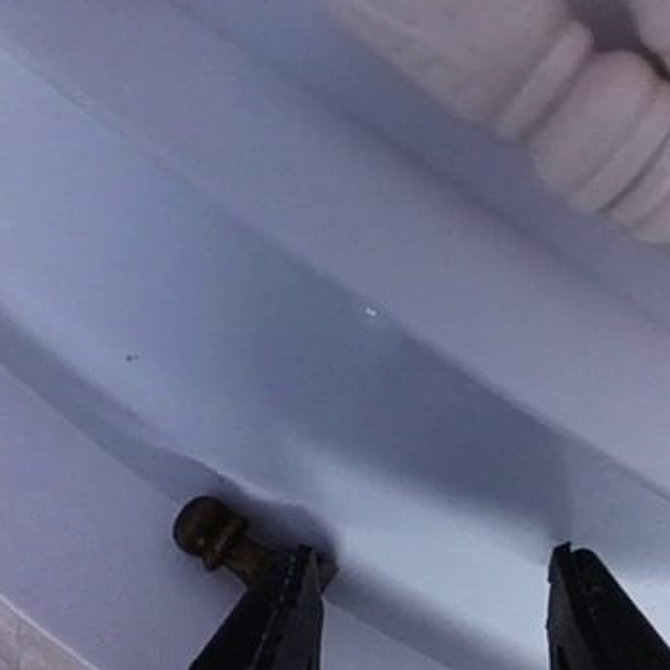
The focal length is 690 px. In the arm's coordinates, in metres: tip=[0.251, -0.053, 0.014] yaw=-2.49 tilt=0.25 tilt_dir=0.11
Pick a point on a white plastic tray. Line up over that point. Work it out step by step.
White plastic tray: pixel (275, 279)
Spot straight below the gripper: (442, 546)
Offset right in the picture ≈ -0.022 m
Offset up in the picture ≈ 0.045 m
Picture right, in the arm's axes = (cos(yaw), sin(yaw)) = (cos(-2.49), sin(-2.49)) = (-0.795, -0.606)
Picture up, in the arm's axes = (-sin(yaw), cos(yaw)) = (0.606, -0.795)
Move = offset right × picture right + offset up × picture up = -0.022 × (-0.795, -0.606) + 0.045 × (0.606, -0.795) = (0.045, -0.022) m
Goal = tip + move = (0.251, -0.053) + (0.045, -0.022) = (0.296, -0.075) m
Length of the move = √(0.045² + (-0.022)²) = 0.050 m
Lined up before the move (within 0.02 m)? 0.050 ≥ 0.02, so no
